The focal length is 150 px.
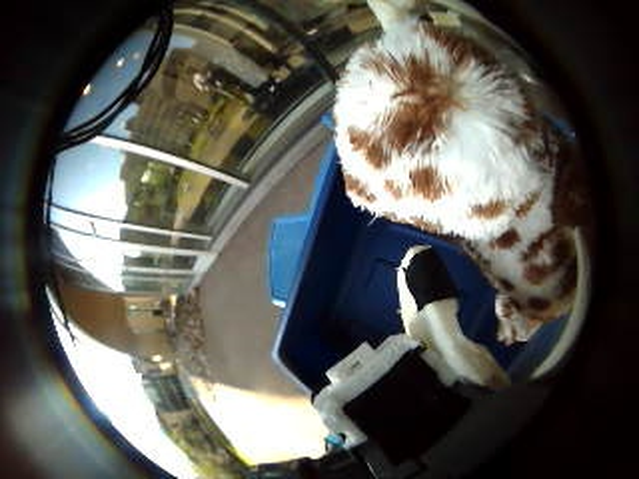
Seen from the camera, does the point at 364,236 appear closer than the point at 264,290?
Yes

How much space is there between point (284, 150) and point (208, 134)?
0.693m

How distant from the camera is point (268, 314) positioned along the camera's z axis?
140.7 centimetres

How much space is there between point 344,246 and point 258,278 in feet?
5.245

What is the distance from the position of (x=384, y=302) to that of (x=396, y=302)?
1.6cm

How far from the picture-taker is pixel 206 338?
2.497 metres

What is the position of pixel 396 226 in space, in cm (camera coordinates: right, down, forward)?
(10.2, -1.3, 18.6)

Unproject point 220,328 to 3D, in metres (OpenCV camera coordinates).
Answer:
(-1.688, 1.589, 2.063)

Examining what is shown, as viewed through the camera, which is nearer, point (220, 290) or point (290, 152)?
point (290, 152)

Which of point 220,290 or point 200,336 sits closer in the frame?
point 220,290

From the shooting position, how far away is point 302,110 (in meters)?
1.116

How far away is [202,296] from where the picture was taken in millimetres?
2696

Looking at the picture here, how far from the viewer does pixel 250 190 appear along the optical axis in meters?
1.488

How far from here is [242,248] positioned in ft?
6.030

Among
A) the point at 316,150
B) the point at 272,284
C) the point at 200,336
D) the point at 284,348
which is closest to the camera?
the point at 284,348

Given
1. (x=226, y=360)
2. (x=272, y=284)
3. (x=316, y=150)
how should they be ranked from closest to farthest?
(x=272, y=284) → (x=316, y=150) → (x=226, y=360)

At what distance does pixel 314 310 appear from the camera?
18.8 centimetres

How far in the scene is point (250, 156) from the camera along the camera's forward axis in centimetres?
134.1

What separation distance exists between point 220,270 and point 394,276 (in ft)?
8.826

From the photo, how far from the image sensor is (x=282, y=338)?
0.159 m

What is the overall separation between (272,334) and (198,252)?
5.842 ft

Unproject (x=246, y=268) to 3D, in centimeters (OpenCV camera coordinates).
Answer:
(-88.0, 39.5, 172.6)

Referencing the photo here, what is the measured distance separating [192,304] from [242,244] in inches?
113.02
